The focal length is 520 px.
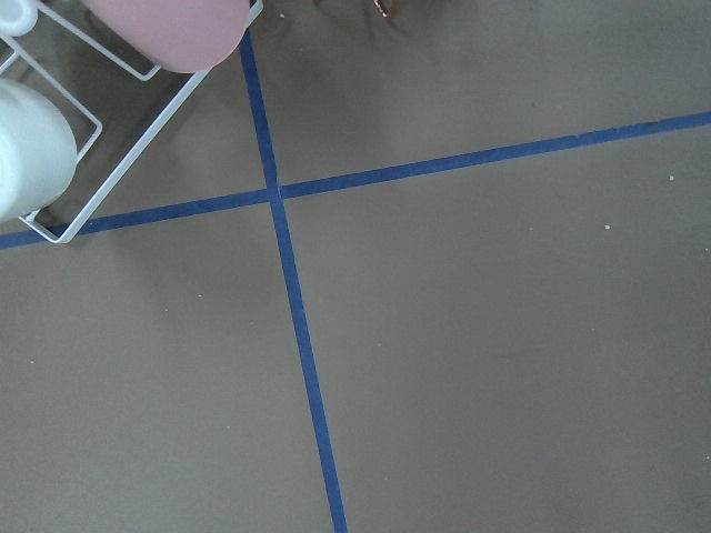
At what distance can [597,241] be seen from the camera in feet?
1.325

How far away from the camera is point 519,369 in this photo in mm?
402

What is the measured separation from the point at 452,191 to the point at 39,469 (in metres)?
0.368

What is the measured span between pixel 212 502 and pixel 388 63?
13.92 inches

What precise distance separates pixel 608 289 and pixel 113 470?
399mm

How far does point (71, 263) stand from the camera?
1.222 ft

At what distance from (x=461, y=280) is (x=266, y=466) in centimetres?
20.4

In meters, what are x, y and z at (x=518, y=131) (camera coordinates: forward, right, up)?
(0.397, 0.125, 0.106)

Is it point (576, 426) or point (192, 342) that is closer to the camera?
point (192, 342)

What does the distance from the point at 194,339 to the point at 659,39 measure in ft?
1.404

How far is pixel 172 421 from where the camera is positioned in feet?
1.252

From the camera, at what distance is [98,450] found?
0.378 meters

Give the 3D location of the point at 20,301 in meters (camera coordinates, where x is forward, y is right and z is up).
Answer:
(0.370, -0.241, -0.023)

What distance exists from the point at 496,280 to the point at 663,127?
181 millimetres

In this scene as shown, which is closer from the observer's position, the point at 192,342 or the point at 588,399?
the point at 192,342

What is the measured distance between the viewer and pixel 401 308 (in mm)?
393

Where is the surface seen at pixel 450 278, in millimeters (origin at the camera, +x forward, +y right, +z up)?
(395, 72, -7)

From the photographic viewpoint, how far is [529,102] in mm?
397

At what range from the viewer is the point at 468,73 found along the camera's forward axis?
393mm

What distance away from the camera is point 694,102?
40.9cm
